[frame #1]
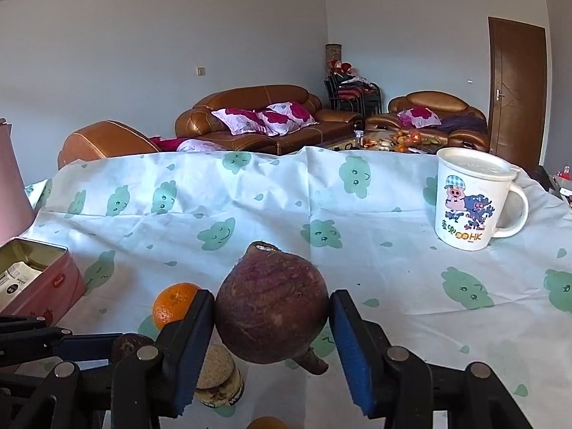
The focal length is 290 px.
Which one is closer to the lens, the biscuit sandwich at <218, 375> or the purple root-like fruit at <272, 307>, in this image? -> The purple root-like fruit
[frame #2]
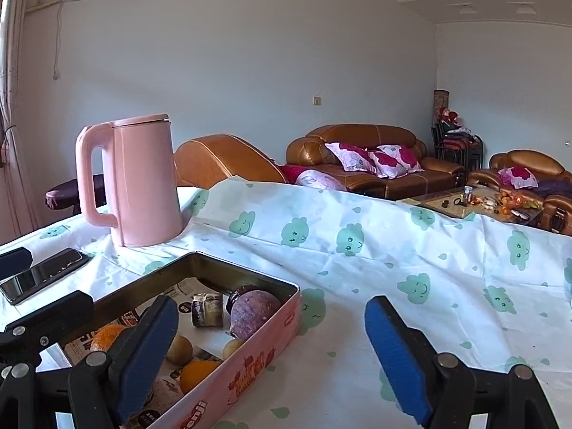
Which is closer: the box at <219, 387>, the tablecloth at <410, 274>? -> The box
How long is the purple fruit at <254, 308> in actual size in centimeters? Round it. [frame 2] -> 5 cm
